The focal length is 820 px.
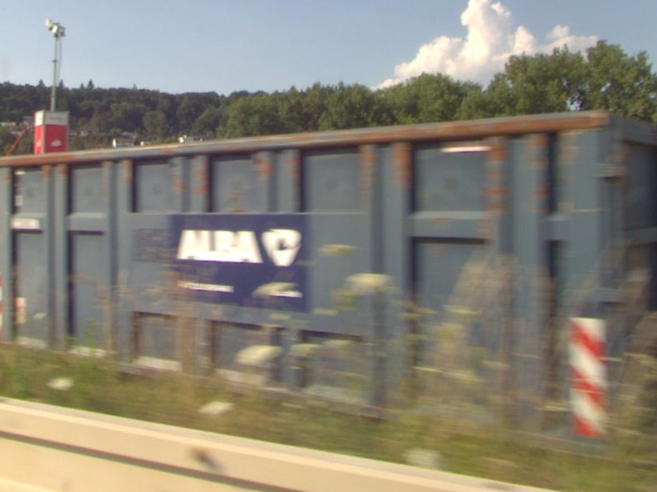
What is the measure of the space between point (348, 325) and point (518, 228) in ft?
4.80

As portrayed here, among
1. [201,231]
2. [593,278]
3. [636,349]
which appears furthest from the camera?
[201,231]

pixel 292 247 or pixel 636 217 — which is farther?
pixel 292 247

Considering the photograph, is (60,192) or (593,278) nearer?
(593,278)

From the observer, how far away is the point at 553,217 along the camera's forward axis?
5.61 m

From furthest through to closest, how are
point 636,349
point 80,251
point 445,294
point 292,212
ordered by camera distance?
point 80,251 → point 292,212 → point 445,294 → point 636,349

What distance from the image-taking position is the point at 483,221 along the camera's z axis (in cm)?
582

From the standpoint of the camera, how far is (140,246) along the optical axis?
7.51 meters

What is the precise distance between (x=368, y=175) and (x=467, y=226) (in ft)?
2.69

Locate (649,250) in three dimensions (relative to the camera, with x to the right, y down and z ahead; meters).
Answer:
(2.14, 0.02, 6.06)

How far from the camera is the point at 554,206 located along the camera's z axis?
5569 mm

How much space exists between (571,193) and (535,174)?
251 mm

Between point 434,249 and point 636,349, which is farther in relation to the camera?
point 434,249

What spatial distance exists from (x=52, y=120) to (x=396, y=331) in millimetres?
25536

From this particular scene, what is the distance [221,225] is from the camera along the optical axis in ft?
23.0

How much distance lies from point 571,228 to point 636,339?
81 centimetres

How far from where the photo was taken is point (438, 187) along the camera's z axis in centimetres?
601

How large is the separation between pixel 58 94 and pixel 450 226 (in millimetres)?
26319

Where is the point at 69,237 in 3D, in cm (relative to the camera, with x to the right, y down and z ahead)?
(-265, -7, 813)

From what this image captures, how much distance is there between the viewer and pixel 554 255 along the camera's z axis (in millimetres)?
5594

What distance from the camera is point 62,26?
1154 inches

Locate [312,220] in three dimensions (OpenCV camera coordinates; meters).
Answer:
(-0.14, -0.20, 6.52)

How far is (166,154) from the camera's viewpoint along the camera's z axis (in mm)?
7284
